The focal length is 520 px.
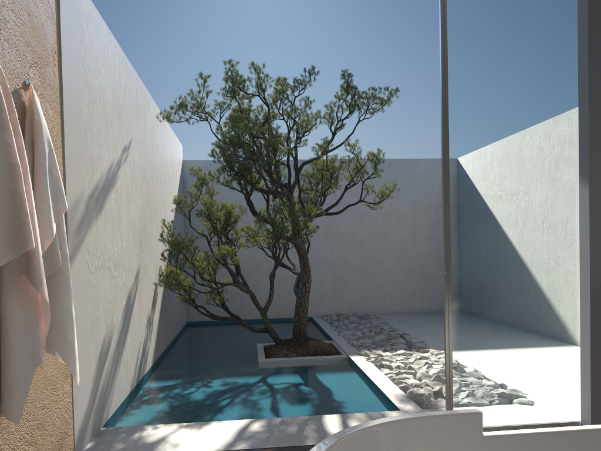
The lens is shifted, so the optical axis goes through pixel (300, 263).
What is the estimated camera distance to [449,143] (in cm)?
325

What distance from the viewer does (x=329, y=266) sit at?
9.13 meters

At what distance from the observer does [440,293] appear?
368 inches

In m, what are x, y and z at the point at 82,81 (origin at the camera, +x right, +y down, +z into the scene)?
(-1.43, -1.19, 3.41)

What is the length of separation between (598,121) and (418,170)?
19.9 feet

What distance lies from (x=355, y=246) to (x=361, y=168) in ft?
12.9

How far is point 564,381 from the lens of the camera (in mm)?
3377

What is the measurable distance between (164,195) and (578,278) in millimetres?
5013

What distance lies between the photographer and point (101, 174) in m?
3.79

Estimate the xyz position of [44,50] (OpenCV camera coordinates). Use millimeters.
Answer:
(-1362, -1129, 2761)

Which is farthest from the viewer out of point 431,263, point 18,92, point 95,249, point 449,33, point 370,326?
point 431,263

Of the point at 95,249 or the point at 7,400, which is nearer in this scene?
the point at 7,400

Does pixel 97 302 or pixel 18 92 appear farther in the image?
pixel 97 302

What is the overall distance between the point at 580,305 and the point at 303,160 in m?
6.30

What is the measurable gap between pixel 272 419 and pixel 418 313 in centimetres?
602

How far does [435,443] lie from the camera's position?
154 centimetres

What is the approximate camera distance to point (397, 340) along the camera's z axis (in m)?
6.54

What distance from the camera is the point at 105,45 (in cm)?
400

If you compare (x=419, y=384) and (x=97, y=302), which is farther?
(x=419, y=384)

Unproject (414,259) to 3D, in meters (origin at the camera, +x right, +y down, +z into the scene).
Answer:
(2.03, -0.06, 9.28)

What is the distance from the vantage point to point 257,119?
5.70 metres

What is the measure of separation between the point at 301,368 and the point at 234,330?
283 cm

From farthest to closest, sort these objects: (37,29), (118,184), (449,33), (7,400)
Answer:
(118,184)
(449,33)
(37,29)
(7,400)
